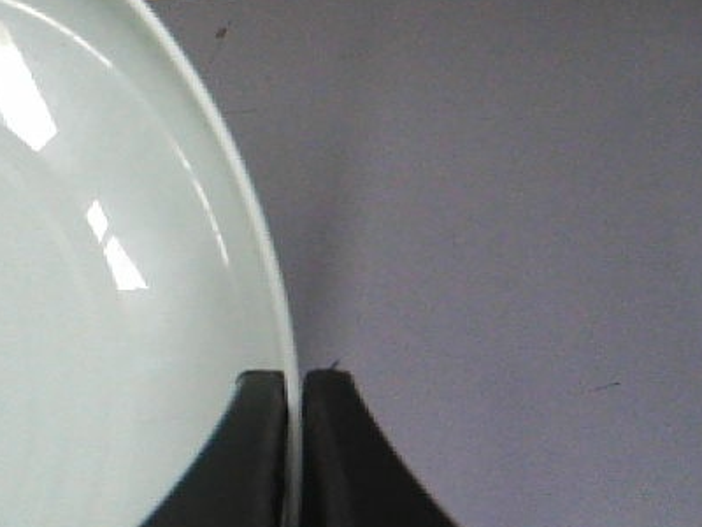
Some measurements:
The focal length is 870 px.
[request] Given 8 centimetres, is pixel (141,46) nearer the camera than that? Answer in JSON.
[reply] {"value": false}
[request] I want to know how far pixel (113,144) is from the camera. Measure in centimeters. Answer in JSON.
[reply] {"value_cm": 14.8}
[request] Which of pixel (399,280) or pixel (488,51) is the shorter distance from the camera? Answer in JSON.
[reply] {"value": "pixel (399,280)"}
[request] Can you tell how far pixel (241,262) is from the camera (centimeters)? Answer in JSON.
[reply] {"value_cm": 14.3}
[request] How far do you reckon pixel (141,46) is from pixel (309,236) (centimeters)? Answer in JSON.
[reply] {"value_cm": 154.0}
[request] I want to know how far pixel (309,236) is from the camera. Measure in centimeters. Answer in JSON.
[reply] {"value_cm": 167.9}
